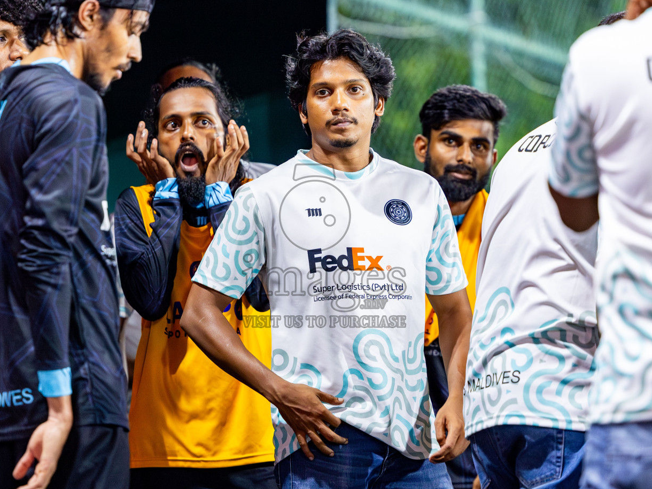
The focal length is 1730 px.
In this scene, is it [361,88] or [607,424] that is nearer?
[607,424]

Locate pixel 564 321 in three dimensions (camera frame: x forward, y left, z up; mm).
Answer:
(4915, -677, -219)

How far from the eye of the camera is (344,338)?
229 inches

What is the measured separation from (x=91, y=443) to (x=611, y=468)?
4.55 ft

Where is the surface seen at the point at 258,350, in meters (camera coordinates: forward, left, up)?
(7.23, 0.28, -0.44)

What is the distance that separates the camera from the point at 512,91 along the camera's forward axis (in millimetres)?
26177

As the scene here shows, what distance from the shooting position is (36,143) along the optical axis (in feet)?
14.0

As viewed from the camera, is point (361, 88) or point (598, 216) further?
point (361, 88)

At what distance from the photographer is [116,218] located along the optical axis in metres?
7.67

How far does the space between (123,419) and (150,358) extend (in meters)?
2.72

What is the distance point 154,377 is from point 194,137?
1.37 m

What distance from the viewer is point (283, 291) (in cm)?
595

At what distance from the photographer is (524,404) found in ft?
16.2

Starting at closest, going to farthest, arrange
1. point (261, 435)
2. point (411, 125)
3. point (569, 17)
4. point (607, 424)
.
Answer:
point (607, 424) → point (261, 435) → point (411, 125) → point (569, 17)

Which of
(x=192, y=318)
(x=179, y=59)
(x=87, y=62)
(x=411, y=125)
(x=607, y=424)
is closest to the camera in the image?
(x=607, y=424)

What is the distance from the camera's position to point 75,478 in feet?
13.9

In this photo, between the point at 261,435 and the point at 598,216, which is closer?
the point at 598,216

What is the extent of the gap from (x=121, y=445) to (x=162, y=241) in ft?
9.10

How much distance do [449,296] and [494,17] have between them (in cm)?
2198

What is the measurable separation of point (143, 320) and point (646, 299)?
4.16 metres

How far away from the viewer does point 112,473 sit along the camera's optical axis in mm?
4358

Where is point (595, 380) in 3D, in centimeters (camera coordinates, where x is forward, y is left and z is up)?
(371, -58, -29)

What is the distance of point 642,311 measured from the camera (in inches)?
140
